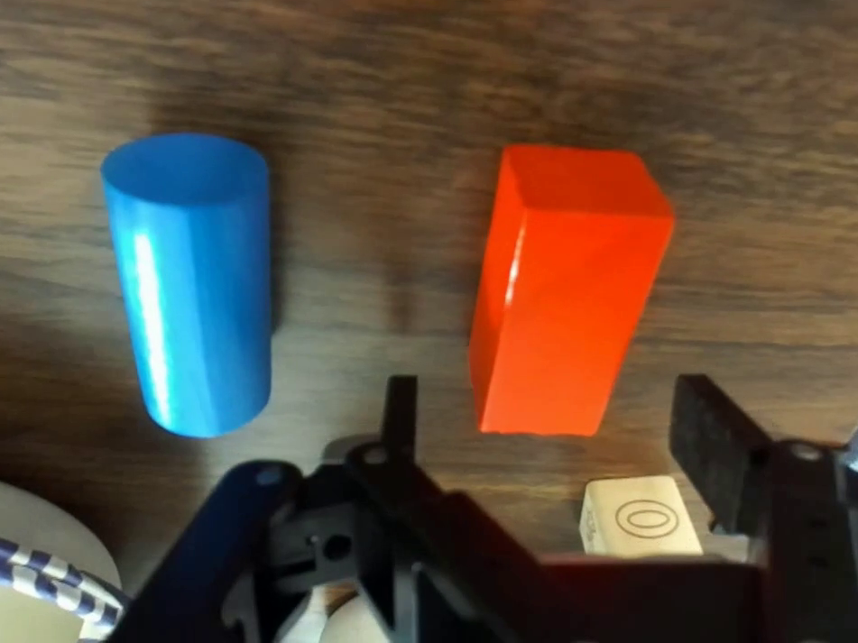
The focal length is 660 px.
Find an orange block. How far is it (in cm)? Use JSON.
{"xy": [584, 220], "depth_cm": 11.6}
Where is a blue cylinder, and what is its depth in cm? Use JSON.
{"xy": [187, 179], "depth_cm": 12.0}
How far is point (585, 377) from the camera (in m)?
0.14
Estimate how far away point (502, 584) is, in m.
0.08
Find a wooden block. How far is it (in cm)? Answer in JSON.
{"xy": [636, 519], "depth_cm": 20.6}
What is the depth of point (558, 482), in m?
0.22
